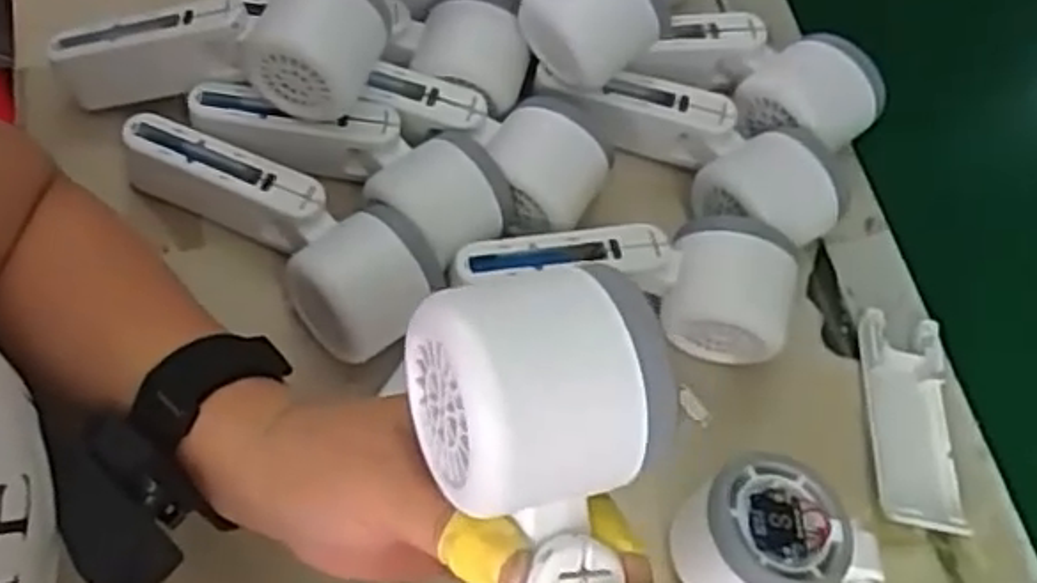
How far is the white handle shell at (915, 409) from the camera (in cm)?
48.9
